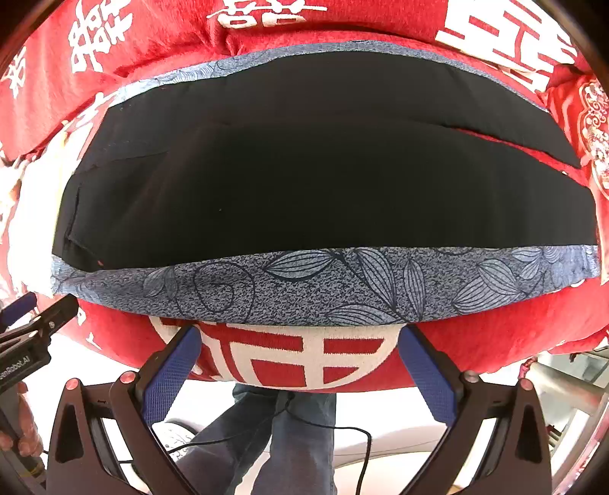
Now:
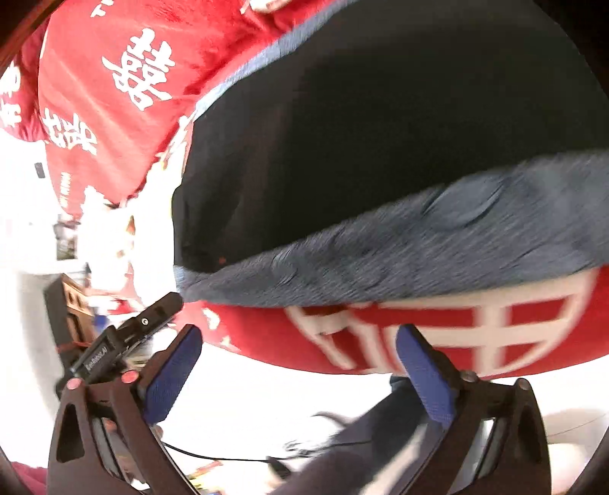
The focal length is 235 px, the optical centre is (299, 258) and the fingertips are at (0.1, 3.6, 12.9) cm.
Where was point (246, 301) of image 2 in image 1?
[116, 305]
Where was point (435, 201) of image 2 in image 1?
[279, 259]
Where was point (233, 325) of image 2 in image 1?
[98, 324]
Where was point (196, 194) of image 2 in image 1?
[91, 188]
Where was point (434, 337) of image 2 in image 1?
[266, 354]
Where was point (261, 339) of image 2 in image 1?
[122, 340]
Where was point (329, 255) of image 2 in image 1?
[191, 281]
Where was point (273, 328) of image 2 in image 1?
[135, 332]
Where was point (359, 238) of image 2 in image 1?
[217, 273]
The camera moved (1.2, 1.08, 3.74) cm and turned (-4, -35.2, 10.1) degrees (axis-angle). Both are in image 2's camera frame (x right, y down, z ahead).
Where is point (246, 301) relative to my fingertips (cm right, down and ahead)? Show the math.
In image 1: (116, 305)
Lens distortion: too large to triangulate
Estimated depth ≈ 20.1 cm
Right of the camera ≈ -4.7 cm
Down from the camera ≈ 3.8 cm
Offset = (right, down, depth) − fingertips = (-4.7, 3.8, 20.1) − (0.1, 3.6, 12.9) = (-4.8, 0.2, 7.2) cm
Would closing now pinch that exact spot? no
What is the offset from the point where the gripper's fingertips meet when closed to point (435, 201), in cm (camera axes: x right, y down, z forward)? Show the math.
In image 1: (279, 259)
Lens distortion: too large to triangulate
Estimated depth ≈ 9.5 cm
Right of the camera ≈ 6.4 cm
Down from the camera ≈ -2.7 cm
Offset = (right, down, depth) − fingertips = (6.4, -2.7, 9.5) − (0.1, 3.6, 12.9) = (6.3, -6.3, -3.4) cm
Would closing now pinch that exact spot? no
